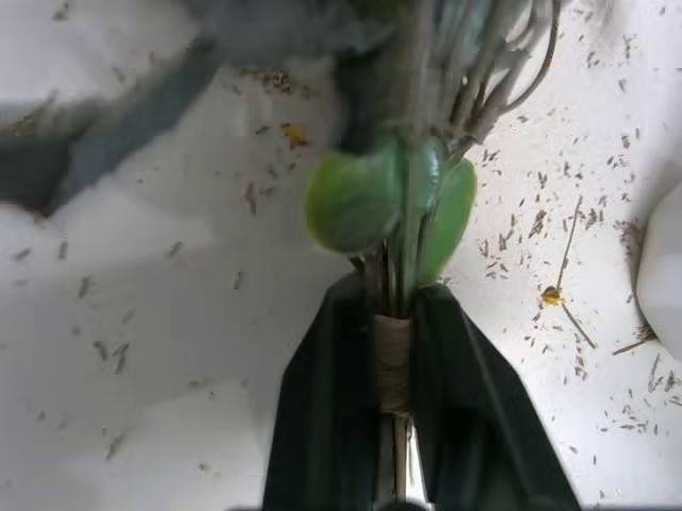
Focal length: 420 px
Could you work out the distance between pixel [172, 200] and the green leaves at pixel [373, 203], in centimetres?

approx. 4.2 cm

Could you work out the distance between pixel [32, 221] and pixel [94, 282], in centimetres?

approx. 1.5 cm

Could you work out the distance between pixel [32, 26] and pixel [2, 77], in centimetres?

approx. 1.1 cm

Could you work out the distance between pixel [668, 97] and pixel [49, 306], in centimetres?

approx. 20.6 cm

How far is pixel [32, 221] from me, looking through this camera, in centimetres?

approx. 7.6 cm

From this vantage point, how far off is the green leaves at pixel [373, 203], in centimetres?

approx. 8.0 cm

